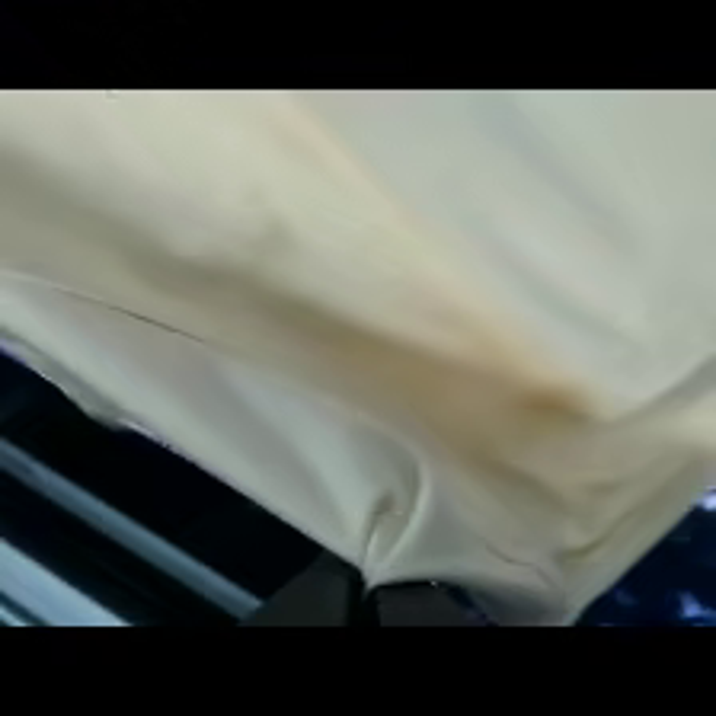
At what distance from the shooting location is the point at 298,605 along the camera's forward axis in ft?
0.47

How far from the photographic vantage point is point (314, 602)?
0.481 feet

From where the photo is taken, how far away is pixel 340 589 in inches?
6.19
